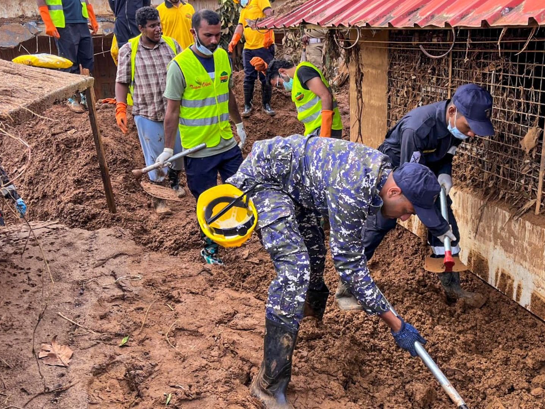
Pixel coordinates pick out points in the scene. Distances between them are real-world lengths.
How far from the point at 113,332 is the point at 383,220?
206cm

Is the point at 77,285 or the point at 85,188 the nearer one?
the point at 77,285

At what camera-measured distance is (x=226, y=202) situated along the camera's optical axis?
3128 mm

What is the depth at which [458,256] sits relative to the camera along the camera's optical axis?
4.24 m

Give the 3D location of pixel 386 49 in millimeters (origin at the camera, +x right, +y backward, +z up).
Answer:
(1146, -5326, 1550)

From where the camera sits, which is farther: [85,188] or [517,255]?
[85,188]

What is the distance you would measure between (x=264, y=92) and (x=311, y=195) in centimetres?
642

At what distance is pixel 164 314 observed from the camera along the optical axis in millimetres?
3950

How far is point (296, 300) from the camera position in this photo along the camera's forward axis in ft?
9.38

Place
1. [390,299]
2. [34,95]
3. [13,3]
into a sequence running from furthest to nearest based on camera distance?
[13,3], [390,299], [34,95]

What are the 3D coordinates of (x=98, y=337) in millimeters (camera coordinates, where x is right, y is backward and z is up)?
(-1123, -3564, -866)

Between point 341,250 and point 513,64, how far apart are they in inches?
89.7

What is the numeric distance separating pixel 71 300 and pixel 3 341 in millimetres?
616

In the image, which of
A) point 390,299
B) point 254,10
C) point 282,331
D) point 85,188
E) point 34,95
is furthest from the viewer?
point 254,10

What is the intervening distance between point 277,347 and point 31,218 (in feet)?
16.8

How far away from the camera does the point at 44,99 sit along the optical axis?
144 inches

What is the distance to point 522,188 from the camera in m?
3.98

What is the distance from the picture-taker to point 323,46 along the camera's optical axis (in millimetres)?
8375

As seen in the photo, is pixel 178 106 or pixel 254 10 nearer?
pixel 178 106

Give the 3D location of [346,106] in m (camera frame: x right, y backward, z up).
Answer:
(1.47, -10.68, 1.96)

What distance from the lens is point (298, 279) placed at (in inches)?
112

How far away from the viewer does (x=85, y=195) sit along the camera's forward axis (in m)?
6.72

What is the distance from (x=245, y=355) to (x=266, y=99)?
6.42m
